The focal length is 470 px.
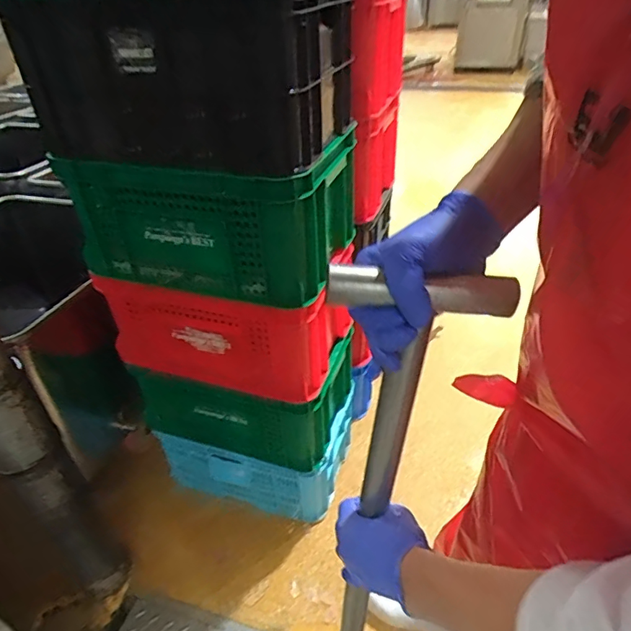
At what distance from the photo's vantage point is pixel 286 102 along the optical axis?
2.253ft

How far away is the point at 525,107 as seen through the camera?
41.1 cm

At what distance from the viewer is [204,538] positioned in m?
1.32

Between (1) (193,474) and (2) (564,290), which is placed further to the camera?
(1) (193,474)

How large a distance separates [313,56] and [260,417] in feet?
2.57

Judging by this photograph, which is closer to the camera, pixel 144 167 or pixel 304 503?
pixel 144 167

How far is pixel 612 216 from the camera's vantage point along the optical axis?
0.20m

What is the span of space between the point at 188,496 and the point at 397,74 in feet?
4.32

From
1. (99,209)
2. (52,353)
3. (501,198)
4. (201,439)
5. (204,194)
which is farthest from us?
(201,439)

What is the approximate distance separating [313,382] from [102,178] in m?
0.57

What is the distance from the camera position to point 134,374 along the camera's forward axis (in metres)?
1.18

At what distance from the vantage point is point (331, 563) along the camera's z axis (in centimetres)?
123.6

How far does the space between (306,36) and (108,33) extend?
0.30 meters

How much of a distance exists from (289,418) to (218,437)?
26.3cm

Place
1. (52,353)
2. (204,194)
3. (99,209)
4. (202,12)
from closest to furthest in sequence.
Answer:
(202,12), (204,194), (99,209), (52,353)

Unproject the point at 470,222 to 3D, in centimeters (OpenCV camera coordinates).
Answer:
(12.3, -7.4, 37.6)

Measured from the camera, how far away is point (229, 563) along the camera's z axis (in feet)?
4.15

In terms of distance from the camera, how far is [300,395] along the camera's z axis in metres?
1.01

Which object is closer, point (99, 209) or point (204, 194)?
point (204, 194)

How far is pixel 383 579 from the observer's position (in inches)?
19.31

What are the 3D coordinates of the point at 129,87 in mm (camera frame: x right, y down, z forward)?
(-295, -362, 746)

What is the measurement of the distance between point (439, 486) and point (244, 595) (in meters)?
0.62

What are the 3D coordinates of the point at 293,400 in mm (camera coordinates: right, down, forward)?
(-48, 184, 1027)
